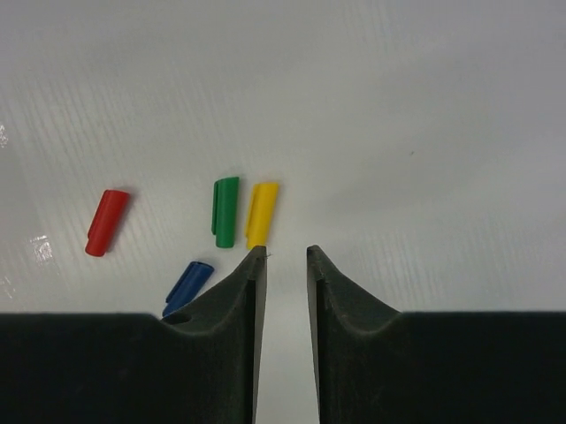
Along the image's vertical axis, the blue cap at (x=197, y=273) is displaced from the yellow cap at (x=263, y=194) in this direction: down.
the on-screen vertical direction for getting the blue cap at (x=197, y=273) to the green pen cap at (x=225, y=207) is up
